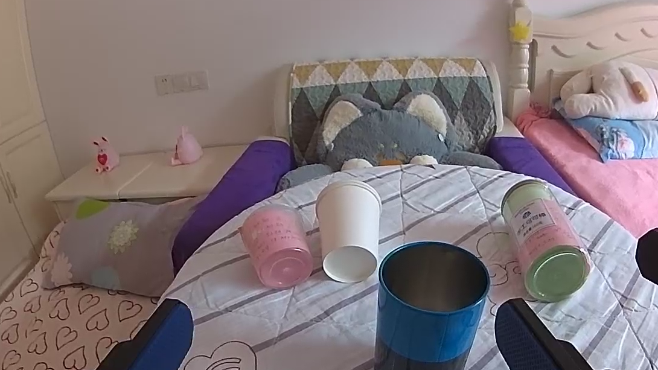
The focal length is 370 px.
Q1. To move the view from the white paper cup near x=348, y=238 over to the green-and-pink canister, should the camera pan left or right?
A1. Right.

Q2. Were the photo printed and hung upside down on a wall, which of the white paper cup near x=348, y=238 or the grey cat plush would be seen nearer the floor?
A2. The grey cat plush.

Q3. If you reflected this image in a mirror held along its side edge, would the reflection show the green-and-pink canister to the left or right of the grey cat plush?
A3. Left.

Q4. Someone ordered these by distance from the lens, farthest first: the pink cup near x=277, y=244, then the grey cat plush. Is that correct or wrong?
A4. Wrong.

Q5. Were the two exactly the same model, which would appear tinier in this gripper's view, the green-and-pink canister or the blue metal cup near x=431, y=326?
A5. The green-and-pink canister.

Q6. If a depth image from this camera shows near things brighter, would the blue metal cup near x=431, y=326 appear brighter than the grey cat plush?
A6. Yes.

